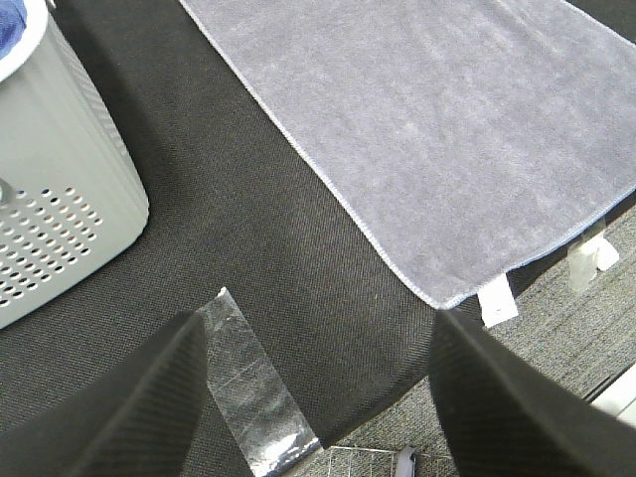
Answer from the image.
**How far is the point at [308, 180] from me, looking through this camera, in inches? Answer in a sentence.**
In this image, the depth of the point at [308, 180] is roughly 15.9 in.

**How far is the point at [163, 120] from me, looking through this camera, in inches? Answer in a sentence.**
In this image, the depth of the point at [163, 120] is roughly 17.6 in.

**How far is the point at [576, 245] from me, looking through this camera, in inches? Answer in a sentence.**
In this image, the depth of the point at [576, 245] is roughly 14.1 in.

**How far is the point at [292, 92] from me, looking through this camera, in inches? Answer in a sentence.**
In this image, the depth of the point at [292, 92] is roughly 17.7 in.

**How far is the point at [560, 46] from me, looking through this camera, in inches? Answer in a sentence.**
In this image, the depth of the point at [560, 46] is roughly 17.5 in.

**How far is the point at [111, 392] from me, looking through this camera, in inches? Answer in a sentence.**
In this image, the depth of the point at [111, 392] is roughly 3.2 in.

